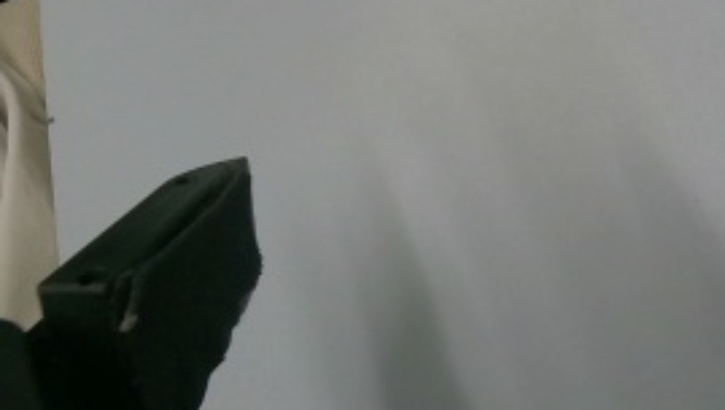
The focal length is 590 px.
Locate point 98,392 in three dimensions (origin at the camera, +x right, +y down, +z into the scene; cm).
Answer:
(-2.8, 2.0, 7.0)

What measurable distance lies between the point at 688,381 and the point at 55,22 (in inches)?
10.16

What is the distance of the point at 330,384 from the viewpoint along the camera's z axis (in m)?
0.171

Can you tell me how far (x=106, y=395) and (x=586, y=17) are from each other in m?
0.205

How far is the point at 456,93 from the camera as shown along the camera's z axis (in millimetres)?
206

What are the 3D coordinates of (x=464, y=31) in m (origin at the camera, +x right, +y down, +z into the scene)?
(0.039, -0.067, 0.217)

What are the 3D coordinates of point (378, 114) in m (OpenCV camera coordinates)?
(0.006, -0.032, 0.206)

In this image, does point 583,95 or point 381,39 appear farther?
point 381,39

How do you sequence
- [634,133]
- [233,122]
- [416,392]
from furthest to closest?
[233,122], [634,133], [416,392]

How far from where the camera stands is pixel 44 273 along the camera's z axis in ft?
0.745

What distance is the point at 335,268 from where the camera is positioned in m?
0.185

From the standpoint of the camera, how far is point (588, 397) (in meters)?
0.159

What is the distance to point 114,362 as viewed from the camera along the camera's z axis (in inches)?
2.68

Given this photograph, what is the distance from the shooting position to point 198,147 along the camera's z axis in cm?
21.0

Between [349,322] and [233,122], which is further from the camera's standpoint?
[233,122]

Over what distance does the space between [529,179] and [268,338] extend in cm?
9.5

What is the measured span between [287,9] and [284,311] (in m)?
0.120

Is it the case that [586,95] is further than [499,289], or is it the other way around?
[586,95]

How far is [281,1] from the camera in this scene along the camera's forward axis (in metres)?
0.234

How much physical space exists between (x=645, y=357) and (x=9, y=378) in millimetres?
153

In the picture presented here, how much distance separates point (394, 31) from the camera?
8.71 inches

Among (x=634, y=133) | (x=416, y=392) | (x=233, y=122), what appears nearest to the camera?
(x=416, y=392)

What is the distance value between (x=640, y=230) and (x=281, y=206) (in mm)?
115
